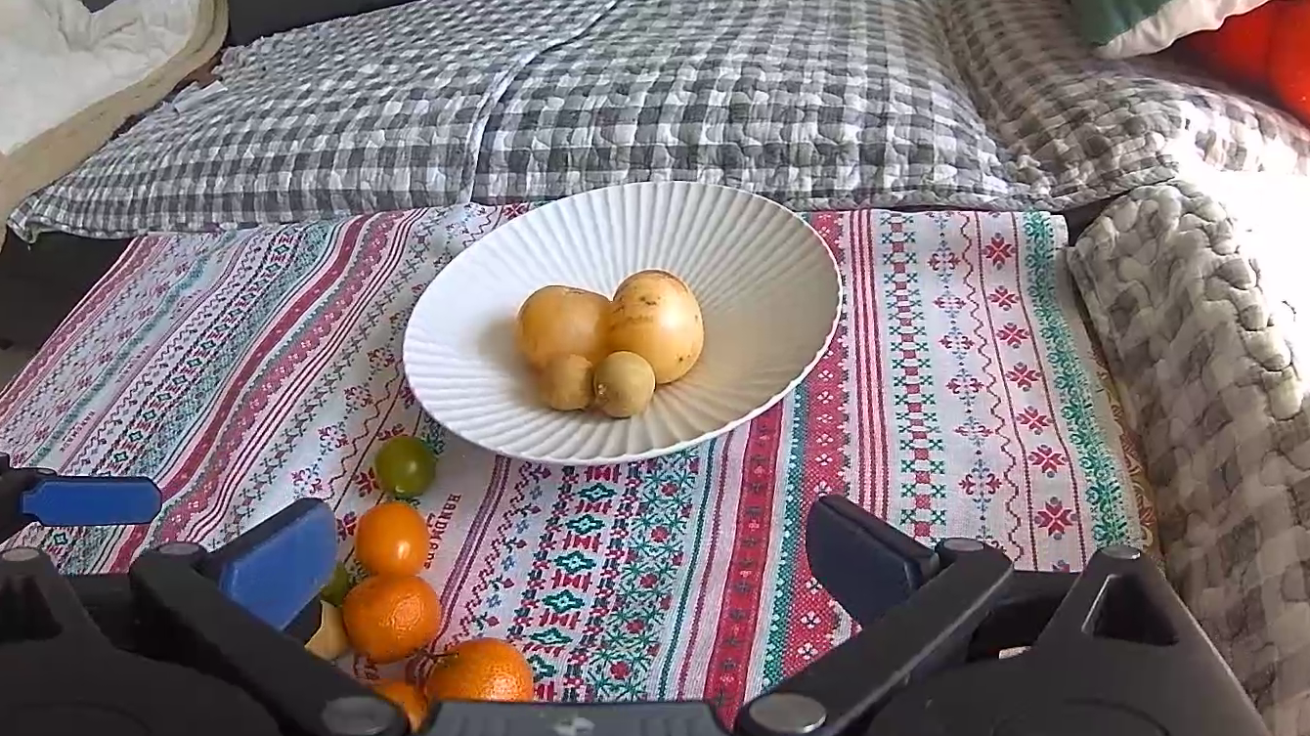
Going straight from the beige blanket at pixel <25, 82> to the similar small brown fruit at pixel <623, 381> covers one hundred twenty-eight centimetres.
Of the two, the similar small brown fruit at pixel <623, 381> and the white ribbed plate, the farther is the white ribbed plate.
